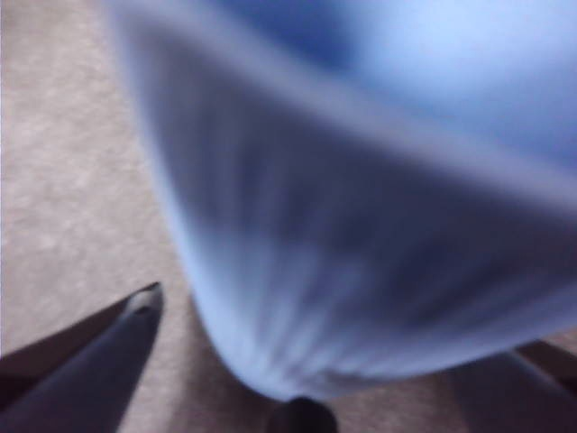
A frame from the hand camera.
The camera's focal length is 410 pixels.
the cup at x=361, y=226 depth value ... 0.032 m
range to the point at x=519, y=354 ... 0.072 m
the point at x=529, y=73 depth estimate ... 0.104 m
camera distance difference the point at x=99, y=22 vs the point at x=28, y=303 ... 0.038 m
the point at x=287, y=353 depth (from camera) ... 0.068 m
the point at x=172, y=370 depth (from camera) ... 0.135 m
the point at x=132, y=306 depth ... 0.094 m
